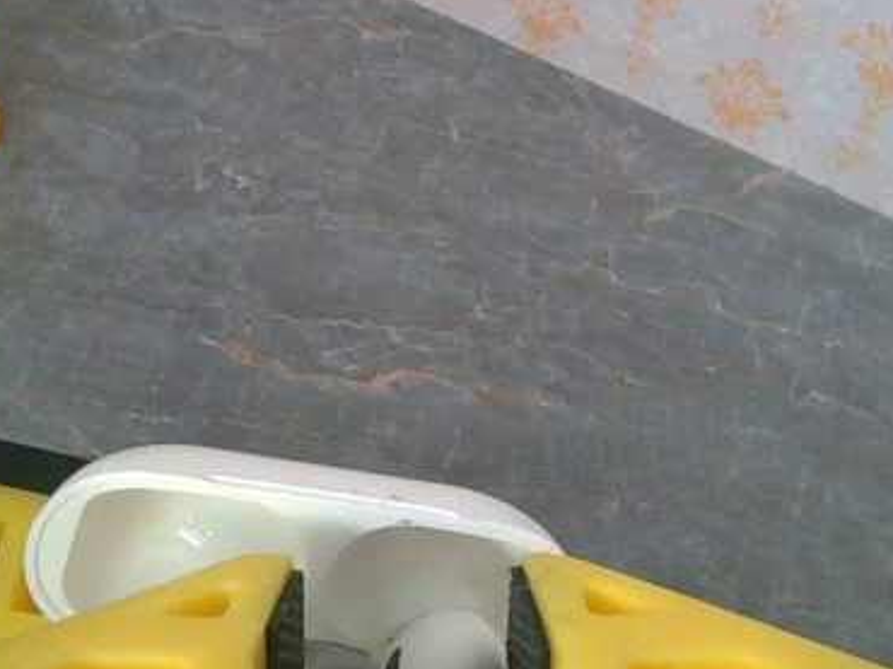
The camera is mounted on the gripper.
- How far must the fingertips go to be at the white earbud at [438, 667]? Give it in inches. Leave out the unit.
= 0.3
